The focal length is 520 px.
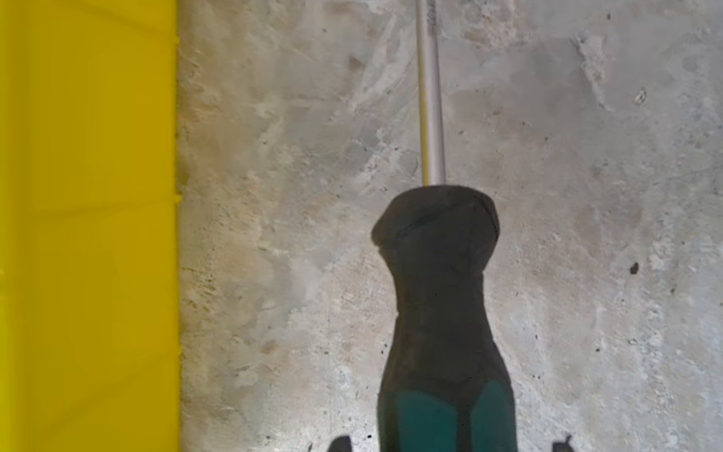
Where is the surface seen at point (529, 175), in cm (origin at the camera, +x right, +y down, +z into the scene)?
(5.6, -1.5, 16.3)

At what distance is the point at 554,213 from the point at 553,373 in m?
0.051

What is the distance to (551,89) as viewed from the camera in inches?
6.19

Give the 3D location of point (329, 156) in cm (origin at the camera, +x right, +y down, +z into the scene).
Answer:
(-0.9, -2.2, 17.6)

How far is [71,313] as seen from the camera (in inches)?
5.53

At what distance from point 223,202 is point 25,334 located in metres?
0.073

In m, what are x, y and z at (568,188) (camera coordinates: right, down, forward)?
(0.069, -0.011, 0.161)

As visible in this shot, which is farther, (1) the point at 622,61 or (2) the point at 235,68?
(2) the point at 235,68

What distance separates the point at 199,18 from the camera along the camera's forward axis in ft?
0.585

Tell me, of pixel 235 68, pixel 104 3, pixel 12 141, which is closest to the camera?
pixel 12 141

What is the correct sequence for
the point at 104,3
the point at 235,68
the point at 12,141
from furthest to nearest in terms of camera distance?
the point at 235,68 → the point at 104,3 → the point at 12,141

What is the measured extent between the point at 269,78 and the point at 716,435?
0.618ft

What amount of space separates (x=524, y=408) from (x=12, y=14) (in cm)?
16.5

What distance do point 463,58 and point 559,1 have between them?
0.118 ft

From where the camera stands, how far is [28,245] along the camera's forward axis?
12.2cm

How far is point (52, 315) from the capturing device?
5.26 inches

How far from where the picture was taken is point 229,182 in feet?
0.604

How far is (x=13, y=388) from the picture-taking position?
12.0cm

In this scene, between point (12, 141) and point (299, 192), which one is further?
point (299, 192)

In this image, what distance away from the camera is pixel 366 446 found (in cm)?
18.8

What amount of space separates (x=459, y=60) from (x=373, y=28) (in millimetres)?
29

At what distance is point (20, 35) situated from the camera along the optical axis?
115mm

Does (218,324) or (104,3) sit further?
(218,324)
